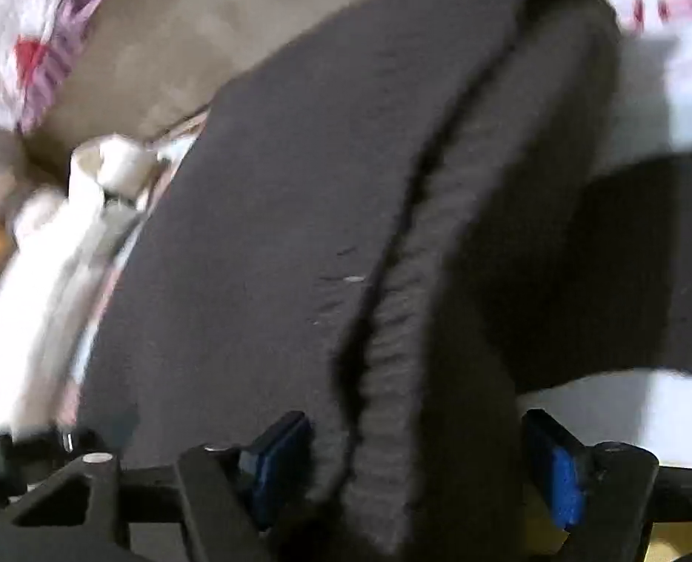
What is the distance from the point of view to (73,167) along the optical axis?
0.59 m

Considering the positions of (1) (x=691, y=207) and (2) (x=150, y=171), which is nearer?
(1) (x=691, y=207)

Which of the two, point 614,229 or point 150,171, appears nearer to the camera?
point 614,229

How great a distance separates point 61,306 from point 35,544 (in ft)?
1.89

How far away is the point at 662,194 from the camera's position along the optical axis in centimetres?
16.2

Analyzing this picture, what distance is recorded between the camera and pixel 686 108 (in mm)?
169

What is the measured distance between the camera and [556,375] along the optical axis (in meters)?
0.16

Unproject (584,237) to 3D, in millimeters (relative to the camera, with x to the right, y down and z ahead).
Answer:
(82, -16, 179)

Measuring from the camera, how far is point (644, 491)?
2.81 inches

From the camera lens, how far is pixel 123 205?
573mm

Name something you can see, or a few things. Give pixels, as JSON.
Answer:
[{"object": "dark garment", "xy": [347, 169]}]

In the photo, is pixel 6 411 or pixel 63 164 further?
pixel 63 164

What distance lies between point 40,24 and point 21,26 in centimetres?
5.0

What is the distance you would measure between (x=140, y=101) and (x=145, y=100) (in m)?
0.01

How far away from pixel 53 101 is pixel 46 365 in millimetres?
391

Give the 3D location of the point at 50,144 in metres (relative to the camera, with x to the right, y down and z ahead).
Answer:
(-0.528, -0.239, 0.858)

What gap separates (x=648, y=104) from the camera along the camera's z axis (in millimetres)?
183

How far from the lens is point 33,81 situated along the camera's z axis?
0.64m
